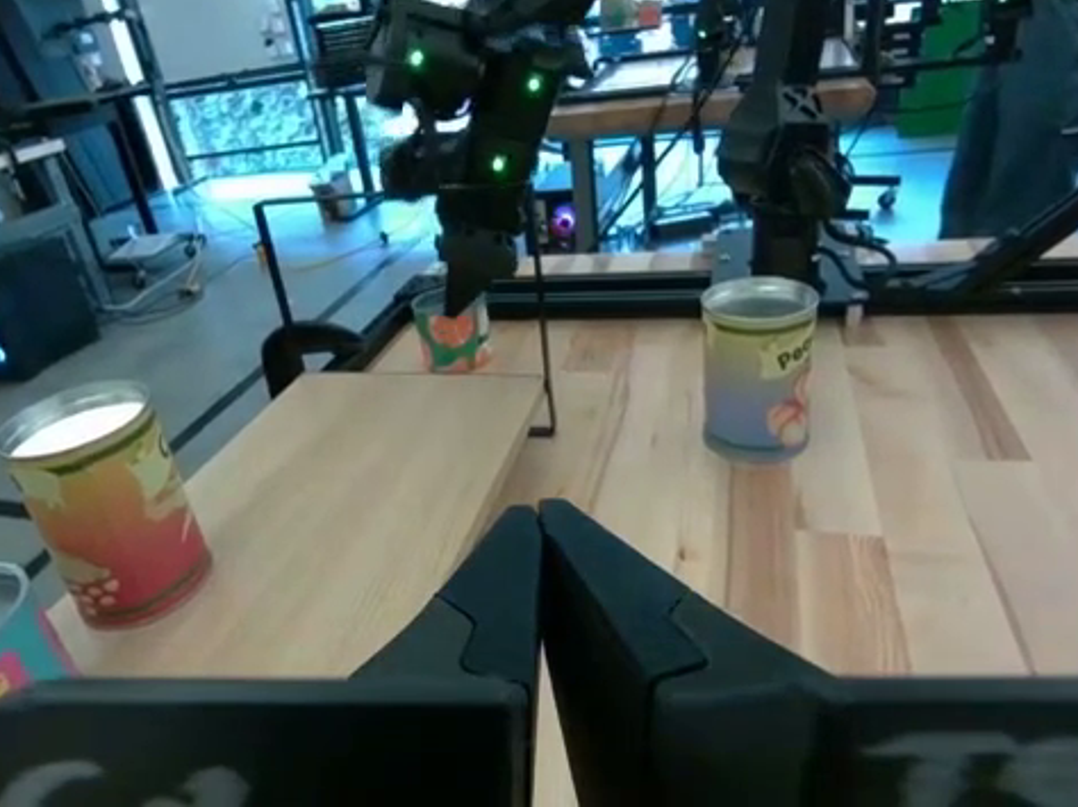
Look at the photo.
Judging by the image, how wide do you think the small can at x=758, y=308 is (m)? 0.059 meters or so.
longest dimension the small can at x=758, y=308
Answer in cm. Looks like 11.5 centimeters.
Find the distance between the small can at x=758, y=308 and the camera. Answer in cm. That's 45.8 centimeters.
